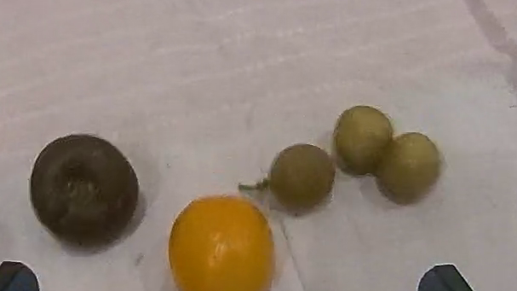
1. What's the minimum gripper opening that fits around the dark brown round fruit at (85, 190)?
Side to side, the width of the dark brown round fruit at (85, 190) is about 4.2 cm.
